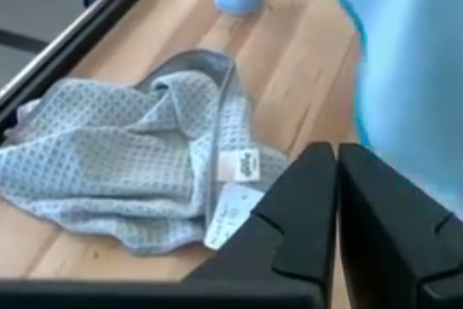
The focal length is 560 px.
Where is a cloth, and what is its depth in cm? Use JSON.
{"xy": [104, 162], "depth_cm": 42.7}
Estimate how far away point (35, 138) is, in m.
0.444
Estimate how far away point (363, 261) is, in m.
0.080
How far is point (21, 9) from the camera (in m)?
2.114
